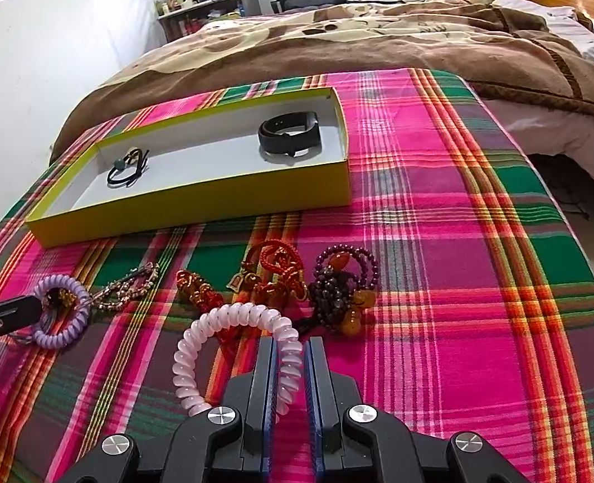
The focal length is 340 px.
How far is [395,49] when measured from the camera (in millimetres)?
746

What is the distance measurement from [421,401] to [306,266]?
9.5cm

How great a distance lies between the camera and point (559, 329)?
12.8 centimetres

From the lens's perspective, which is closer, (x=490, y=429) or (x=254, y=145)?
(x=490, y=429)

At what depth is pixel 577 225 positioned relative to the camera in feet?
2.608

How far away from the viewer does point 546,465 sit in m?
0.086

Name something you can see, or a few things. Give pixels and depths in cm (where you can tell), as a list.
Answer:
- plaid cloth (456, 278): 16.4 cm
- red knot charm (273, 267): 16.2 cm
- pink-white coil bracelet (220, 323)
- dark bead bracelet (342, 281)

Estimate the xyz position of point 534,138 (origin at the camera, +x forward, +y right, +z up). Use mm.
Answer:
(655, 570, 257)

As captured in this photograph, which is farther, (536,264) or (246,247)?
(246,247)

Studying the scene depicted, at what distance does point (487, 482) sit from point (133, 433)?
0.146 metres

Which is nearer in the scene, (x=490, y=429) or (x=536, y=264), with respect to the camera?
(x=490, y=429)

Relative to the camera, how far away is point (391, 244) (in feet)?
0.619

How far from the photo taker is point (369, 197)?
0.734 feet

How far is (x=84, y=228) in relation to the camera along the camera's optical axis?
0.777 ft

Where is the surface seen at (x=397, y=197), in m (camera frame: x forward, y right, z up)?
(0.218, 0.066, 0.029)

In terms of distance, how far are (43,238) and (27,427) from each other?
17.7 centimetres

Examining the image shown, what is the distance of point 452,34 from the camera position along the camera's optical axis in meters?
0.853

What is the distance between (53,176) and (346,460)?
50.0 cm
